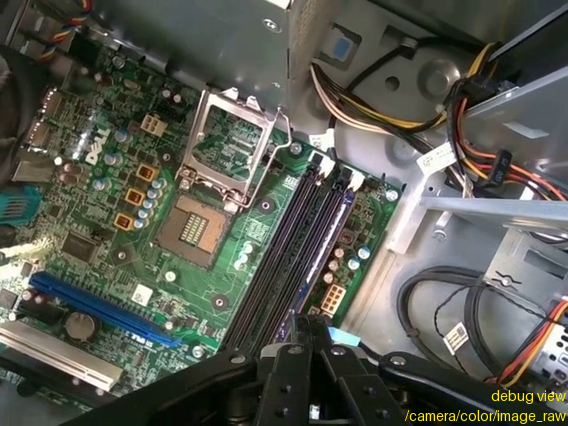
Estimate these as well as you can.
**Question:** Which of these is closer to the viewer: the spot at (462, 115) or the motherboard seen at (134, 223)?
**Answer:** The spot at (462, 115).

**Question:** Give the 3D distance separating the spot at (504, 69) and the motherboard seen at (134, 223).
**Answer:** 9.3 in.

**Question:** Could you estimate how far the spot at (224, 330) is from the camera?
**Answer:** 9.6 in.

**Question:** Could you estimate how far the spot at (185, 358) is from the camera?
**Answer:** 9.7 in.

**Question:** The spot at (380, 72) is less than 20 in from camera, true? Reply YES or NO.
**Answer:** YES.

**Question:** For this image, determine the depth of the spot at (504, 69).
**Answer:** 7.2 in.

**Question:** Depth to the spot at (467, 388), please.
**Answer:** 3.6 in.

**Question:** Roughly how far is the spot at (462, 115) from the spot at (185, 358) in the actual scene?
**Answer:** 9.3 in.

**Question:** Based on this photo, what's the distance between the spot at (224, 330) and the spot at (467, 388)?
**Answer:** 7.1 in.

